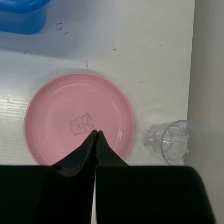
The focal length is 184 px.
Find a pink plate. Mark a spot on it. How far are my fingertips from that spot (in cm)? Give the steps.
Where the fingertips would meet: at (97, 134), depth ~ 14.9 cm
Pink plate: at (58, 117), depth ~ 34.6 cm
Forward = object depth - fingertip depth = 34.6 - 14.9 = 19.7 cm
Right of the fingertips ~ -8.0 cm
Down from the fingertips ~ -0.7 cm
Straight-line distance = sqrt(forward**2 + right**2 + down**2) = sqrt(19.7**2 + (-8.0)**2 + (-0.7)**2) = 21.3 cm
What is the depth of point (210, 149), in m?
0.36
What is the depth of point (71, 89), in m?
0.35
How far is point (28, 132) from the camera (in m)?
0.33
